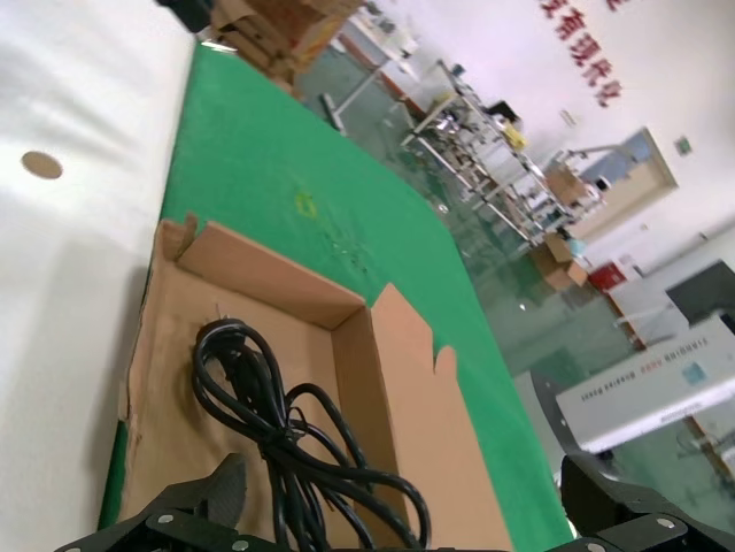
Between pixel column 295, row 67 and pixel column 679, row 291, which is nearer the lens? Pixel column 295, row 67 is closer to the camera.
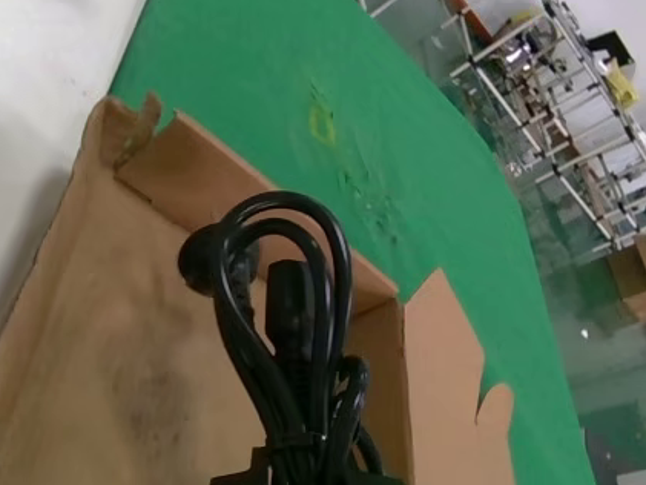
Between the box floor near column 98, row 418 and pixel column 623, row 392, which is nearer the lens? The box floor near column 98, row 418 is closer to the camera.
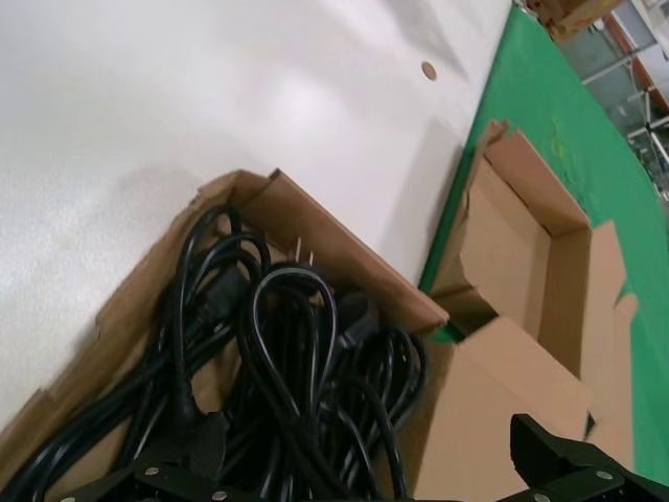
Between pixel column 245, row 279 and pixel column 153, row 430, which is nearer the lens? Pixel column 153, row 430 is closer to the camera.
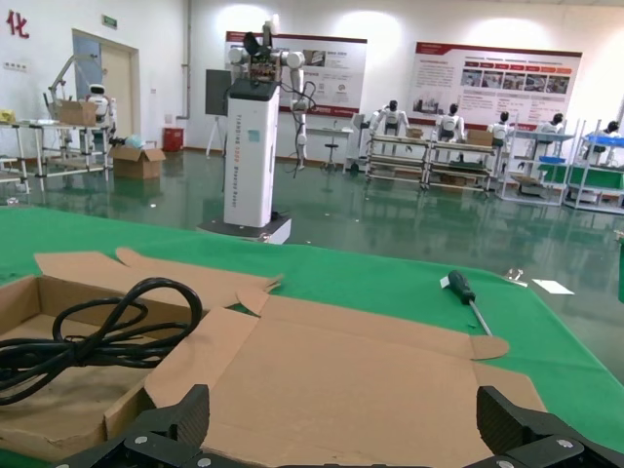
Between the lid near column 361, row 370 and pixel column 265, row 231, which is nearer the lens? The lid near column 361, row 370 is closer to the camera.
